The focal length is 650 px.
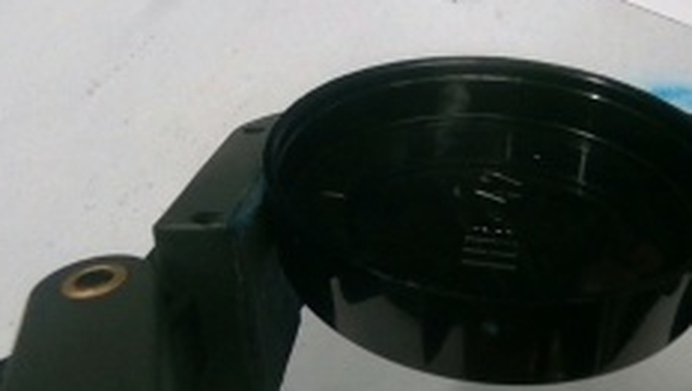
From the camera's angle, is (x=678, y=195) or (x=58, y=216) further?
(x=58, y=216)

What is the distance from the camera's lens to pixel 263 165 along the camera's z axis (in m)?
0.092

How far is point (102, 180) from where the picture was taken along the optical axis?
18.8 centimetres

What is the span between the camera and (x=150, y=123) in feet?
0.636

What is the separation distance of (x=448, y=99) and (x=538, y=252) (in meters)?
0.030

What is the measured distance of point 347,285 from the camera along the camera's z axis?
0.247 ft

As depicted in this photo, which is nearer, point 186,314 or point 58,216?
point 186,314

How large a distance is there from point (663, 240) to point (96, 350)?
0.074 m

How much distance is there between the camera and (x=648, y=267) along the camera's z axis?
88 millimetres

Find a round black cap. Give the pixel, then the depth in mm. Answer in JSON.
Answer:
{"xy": [496, 243], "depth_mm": 97}

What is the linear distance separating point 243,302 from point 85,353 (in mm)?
18

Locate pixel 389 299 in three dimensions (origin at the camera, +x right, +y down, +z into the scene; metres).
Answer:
(0.005, 0.011, 0.071)

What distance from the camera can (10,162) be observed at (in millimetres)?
200

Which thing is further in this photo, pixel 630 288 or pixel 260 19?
pixel 260 19

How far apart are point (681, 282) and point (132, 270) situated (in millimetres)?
63

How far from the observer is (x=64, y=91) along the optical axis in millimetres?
210

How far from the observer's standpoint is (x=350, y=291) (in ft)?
0.247

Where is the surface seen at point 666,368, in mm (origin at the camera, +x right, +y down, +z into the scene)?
(65, 35, 123)
